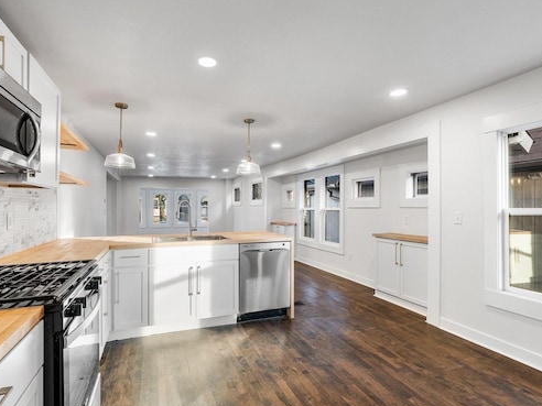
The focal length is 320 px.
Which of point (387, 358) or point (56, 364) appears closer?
point (56, 364)

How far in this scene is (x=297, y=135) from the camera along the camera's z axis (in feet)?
16.0

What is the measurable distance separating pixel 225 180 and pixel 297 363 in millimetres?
9495

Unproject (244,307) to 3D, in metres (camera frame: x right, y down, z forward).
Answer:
(-0.29, 1.13, 3.48)

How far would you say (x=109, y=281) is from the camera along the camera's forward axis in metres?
2.97

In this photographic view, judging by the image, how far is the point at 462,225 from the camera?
10.5 feet

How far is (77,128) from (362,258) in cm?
468

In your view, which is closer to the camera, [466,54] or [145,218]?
[466,54]

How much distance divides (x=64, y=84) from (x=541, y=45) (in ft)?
12.1

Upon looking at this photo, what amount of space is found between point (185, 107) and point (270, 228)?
5.14m

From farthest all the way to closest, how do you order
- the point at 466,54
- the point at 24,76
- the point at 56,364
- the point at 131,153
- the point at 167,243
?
the point at 131,153 > the point at 167,243 > the point at 466,54 > the point at 24,76 > the point at 56,364

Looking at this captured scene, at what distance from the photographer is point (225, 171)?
360 inches

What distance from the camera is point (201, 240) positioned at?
3.44 metres

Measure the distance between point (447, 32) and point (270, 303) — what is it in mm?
2897

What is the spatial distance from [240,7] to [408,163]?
348 cm

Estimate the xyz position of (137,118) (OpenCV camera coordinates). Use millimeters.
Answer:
(-1636, -1032, 3935)

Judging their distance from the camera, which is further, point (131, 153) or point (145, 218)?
point (145, 218)

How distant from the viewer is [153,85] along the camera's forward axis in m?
2.88

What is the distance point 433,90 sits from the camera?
3.04 meters

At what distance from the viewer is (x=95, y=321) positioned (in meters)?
1.84

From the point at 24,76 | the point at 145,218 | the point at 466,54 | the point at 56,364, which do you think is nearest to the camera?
the point at 56,364

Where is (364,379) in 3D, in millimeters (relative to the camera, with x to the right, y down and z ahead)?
(684, 1301, 2379)

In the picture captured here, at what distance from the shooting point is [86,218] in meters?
4.98
